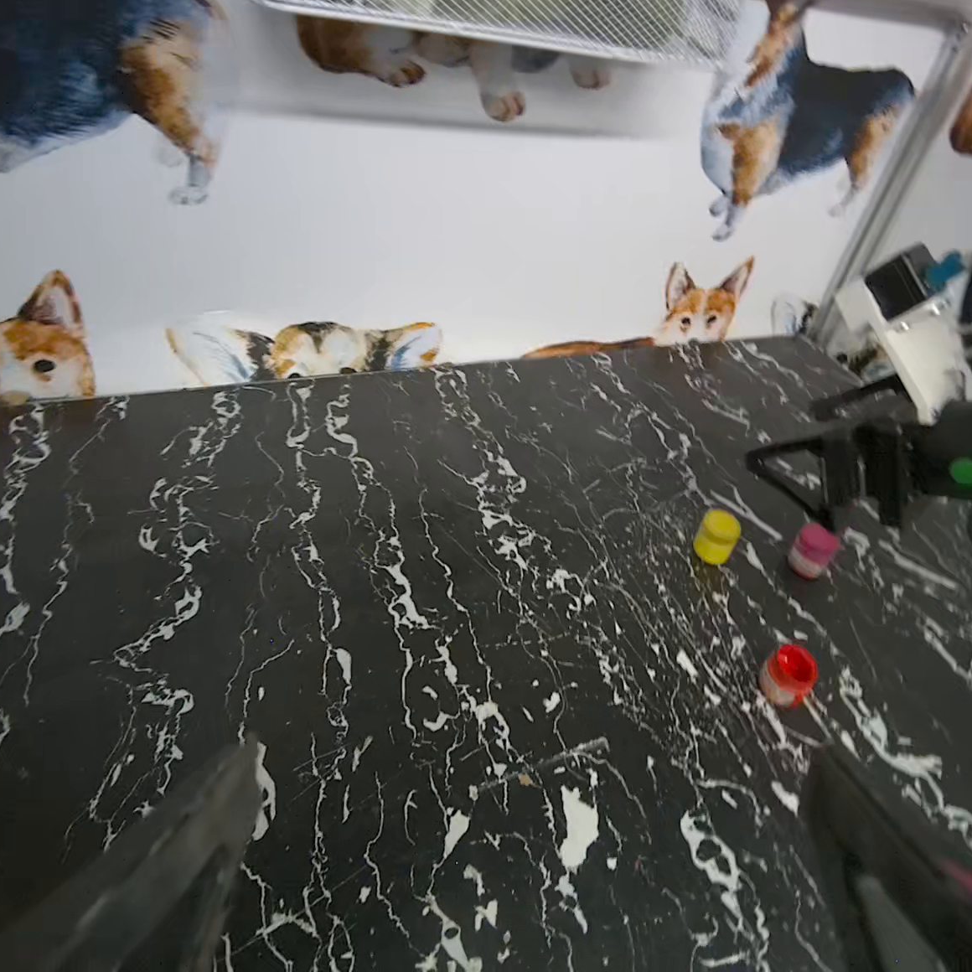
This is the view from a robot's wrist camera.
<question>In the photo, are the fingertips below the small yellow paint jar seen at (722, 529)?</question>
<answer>Yes.</answer>
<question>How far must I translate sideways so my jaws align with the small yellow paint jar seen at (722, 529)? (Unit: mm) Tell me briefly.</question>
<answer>About 165 mm to the right.</answer>
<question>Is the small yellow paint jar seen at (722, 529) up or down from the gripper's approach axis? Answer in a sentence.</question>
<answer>In the tool frame, the vertical direction toward the small yellow paint jar seen at (722, 529) is down.</answer>
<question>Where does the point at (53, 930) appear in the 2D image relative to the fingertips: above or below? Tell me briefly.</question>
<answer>In the 2D image, the point at (53, 930) is below the fingertips.</answer>
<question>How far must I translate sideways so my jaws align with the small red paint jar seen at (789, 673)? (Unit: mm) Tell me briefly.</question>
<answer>About 188 mm to the right.</answer>
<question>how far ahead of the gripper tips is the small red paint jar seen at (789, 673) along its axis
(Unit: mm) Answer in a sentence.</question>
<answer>The small red paint jar seen at (789, 673) is 241 mm ahead.</answer>
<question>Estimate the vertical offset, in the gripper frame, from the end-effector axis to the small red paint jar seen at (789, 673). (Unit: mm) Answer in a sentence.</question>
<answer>The gripper's vertical error to the small red paint jar seen at (789, 673), expressed in its own frame, is 233 mm down.</answer>
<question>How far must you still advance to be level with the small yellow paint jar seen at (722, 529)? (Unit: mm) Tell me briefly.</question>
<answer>354 mm or so.</answer>
